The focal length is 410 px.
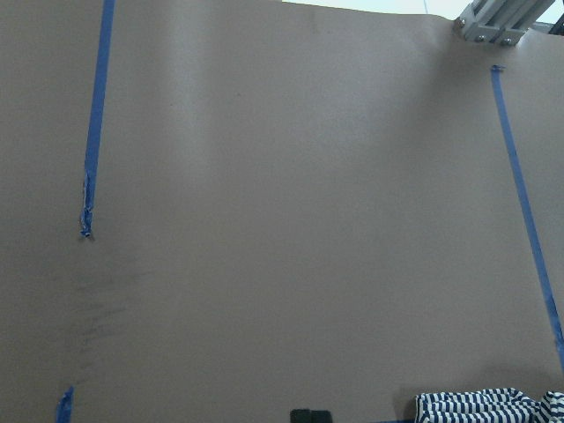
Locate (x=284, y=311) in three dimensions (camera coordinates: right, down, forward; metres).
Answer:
(0.001, 0.077, 0.323)

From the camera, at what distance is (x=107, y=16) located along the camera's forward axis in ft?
1.242

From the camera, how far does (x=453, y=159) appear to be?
0.399m

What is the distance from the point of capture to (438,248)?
0.364 metres

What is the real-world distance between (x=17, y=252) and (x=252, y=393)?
7.94 inches

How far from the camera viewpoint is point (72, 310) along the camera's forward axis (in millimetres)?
296

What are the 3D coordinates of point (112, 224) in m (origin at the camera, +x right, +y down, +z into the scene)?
(-0.133, 0.008, 0.320)

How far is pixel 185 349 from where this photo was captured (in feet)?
0.989

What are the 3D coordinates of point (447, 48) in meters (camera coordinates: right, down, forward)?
(0.179, -0.179, 0.444)

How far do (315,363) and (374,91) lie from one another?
26.3 cm

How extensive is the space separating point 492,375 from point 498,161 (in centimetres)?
20.3

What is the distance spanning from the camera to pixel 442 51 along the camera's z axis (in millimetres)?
441

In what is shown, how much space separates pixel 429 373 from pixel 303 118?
0.244 meters

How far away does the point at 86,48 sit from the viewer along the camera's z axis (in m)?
0.364

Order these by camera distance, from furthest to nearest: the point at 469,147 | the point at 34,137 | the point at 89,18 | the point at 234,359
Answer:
1. the point at 469,147
2. the point at 89,18
3. the point at 34,137
4. the point at 234,359

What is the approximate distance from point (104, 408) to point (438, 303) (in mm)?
268

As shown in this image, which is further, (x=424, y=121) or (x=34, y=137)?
(x=424, y=121)

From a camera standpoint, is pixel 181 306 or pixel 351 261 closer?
pixel 181 306

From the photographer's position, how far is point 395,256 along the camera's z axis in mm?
354

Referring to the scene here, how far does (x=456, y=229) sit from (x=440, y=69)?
0.178 metres

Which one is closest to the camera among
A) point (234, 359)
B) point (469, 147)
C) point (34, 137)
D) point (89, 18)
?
point (234, 359)

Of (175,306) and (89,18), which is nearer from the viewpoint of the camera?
(175,306)

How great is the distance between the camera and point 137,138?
34.6cm
